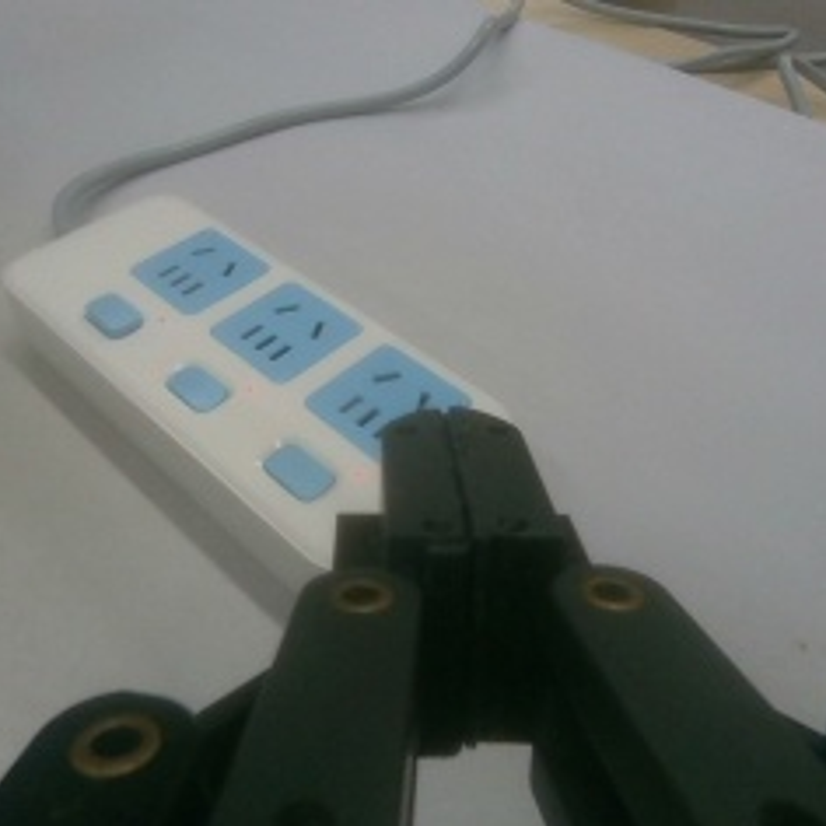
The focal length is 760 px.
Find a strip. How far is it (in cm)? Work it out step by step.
Location: (239, 372)
Edges: (149, 453), (312, 284)
Size in the image = √((312 - 149)² + (453 - 284)²) = 235 px
Actual size ≈ 7.2 cm
Depth = focal length · actual size / size in the image = 760 · 7.2 / 235 = 23.3 cm
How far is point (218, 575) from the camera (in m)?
0.208
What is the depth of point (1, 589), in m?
0.204
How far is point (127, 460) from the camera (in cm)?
23.3
